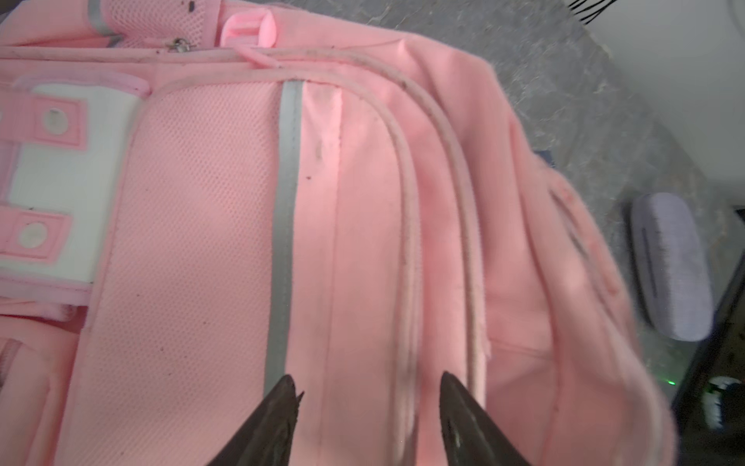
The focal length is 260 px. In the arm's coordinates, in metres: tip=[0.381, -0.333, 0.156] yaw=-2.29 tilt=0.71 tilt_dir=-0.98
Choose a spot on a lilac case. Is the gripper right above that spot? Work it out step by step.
Lilac case: pixel (669, 270)
Spot straight below the gripper: (368, 387)
Offset right in the picture ≈ 0.362 m
Offset up in the picture ≈ 0.057 m
Picture right, in the arm's axes = (cos(yaw), sin(yaw)) = (cos(-2.29), sin(-2.29)) = (-0.659, -0.752)
Picture up, in the arm's axes = (-sin(yaw), cos(yaw)) = (0.752, -0.659)
Move = offset right × picture right + offset up × picture up = 0.362 × (-0.659, -0.752) + 0.057 × (0.752, -0.659) = (-0.196, -0.310) m
Target = tip + move = (0.381, -0.333) + (-0.196, -0.310) = (0.185, -0.643) m
Distance to move = √((-0.196)² + (-0.310)²) = 0.367 m
Lined up (within 0.02 m)? 0.367 ≥ 0.02, so no
